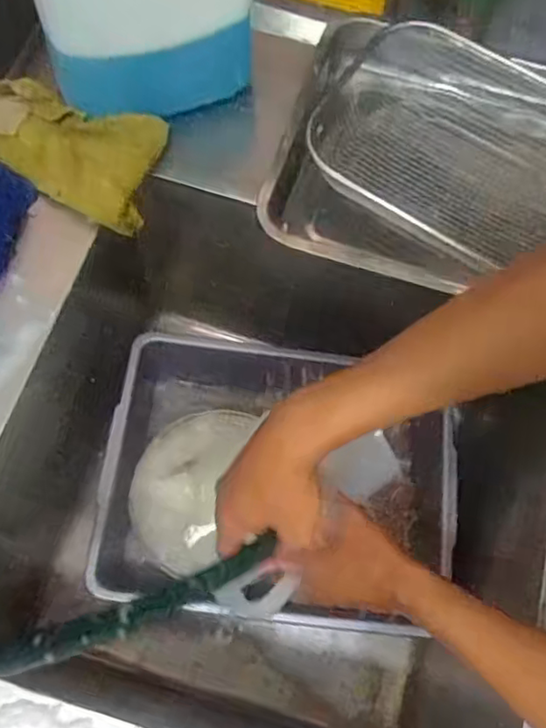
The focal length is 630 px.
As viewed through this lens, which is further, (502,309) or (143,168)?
(143,168)

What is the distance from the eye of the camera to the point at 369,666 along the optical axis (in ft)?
2.412

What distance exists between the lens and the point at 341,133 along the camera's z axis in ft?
2.070

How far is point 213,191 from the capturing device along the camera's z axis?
627 millimetres

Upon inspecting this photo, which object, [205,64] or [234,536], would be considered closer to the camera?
[234,536]

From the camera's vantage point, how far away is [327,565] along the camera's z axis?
501mm

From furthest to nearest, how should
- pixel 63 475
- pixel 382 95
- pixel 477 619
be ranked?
1. pixel 63 475
2. pixel 382 95
3. pixel 477 619

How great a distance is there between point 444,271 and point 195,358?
0.343m

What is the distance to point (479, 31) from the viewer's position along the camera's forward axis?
5.920 feet

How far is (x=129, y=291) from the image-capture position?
0.830 m

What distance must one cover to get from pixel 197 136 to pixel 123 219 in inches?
5.14

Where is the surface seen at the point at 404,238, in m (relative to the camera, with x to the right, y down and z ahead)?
(0.128, -0.122, 0.627)

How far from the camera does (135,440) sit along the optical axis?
0.803m

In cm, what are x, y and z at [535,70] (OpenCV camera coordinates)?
(24.5, -27.3, 60.8)

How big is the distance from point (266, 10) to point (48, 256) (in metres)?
0.367

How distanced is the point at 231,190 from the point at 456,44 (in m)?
0.264

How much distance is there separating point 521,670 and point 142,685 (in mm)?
439

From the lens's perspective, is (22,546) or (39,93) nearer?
(39,93)

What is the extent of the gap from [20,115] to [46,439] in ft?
1.291

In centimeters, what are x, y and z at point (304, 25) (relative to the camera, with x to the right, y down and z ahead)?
(3.3, -36.8, 70.6)

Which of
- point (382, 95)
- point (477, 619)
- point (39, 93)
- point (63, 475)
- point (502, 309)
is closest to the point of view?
point (502, 309)

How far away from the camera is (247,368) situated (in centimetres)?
83.2

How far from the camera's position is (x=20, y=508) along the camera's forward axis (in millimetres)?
756
